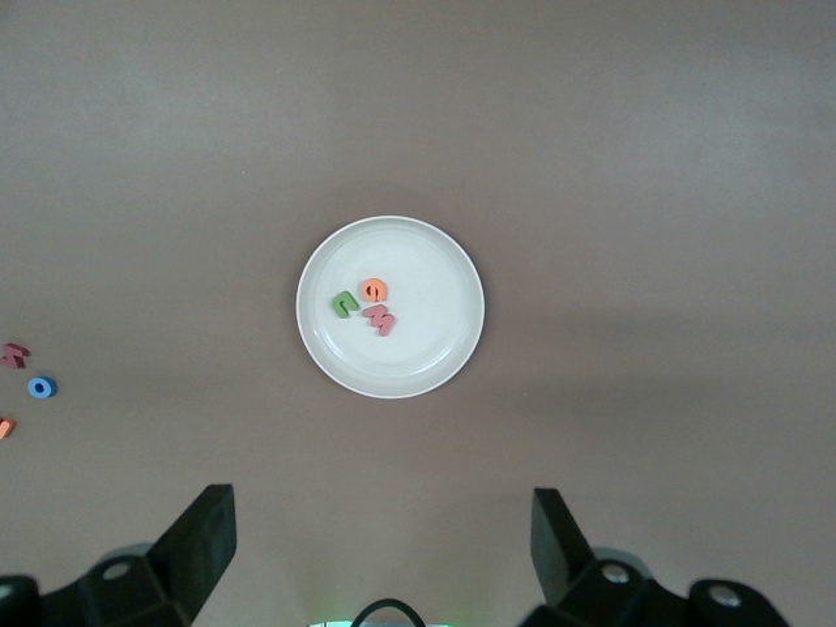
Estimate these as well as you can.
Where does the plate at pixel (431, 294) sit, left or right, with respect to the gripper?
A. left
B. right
B.
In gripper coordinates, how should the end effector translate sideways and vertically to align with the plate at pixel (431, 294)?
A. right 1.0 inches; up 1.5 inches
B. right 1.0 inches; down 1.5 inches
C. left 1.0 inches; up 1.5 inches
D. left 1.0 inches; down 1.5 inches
A.
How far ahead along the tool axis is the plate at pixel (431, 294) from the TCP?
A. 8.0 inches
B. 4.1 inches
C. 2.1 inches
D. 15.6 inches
D.
